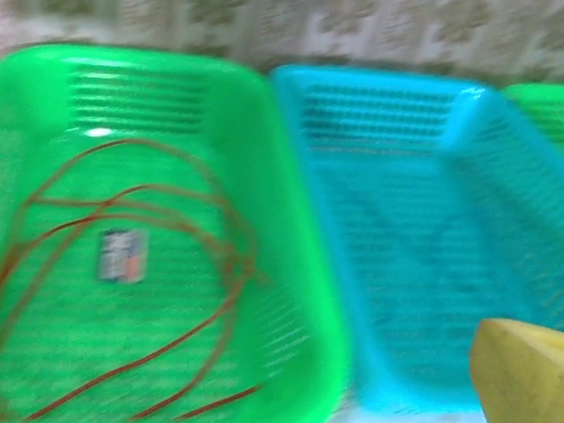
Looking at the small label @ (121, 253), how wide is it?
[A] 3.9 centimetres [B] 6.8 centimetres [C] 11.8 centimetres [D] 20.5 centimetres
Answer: [A] 3.9 centimetres
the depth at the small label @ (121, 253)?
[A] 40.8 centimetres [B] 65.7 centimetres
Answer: [A] 40.8 centimetres
